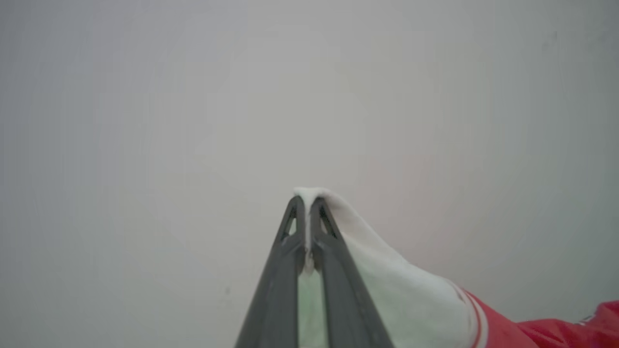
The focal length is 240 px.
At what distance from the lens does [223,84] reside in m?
0.330

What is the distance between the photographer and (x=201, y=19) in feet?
1.054
